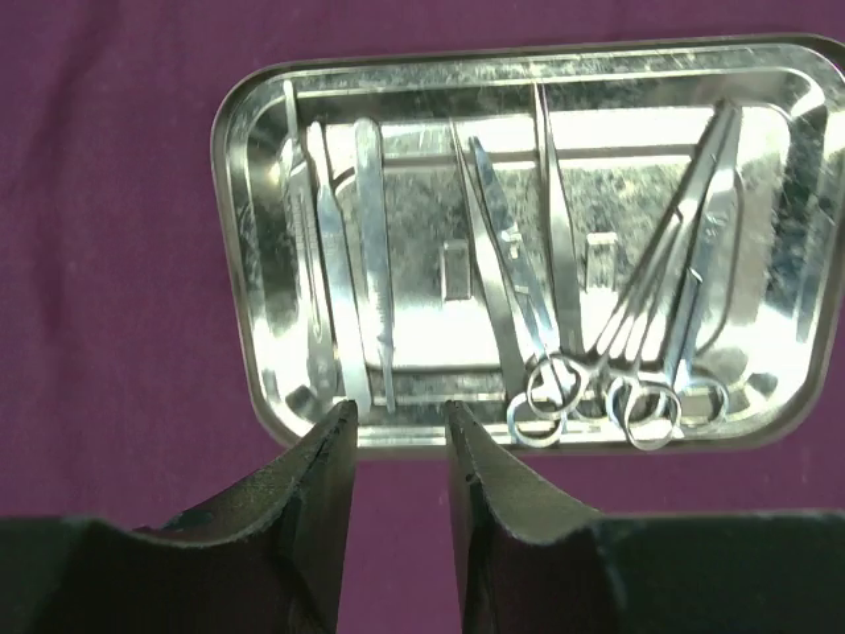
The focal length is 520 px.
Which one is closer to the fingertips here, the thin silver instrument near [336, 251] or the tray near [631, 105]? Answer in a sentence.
Measured against the thin silver instrument near [336, 251] and the tray, the gripper tips sit closer to the thin silver instrument.
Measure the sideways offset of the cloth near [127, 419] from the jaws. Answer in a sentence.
I need to move sideways to line up with the cloth, and the move is 5.5 inches to the left.
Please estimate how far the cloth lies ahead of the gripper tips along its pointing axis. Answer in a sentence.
Along where the gripper points, the separation between its tips and the cloth is 1.9 inches.
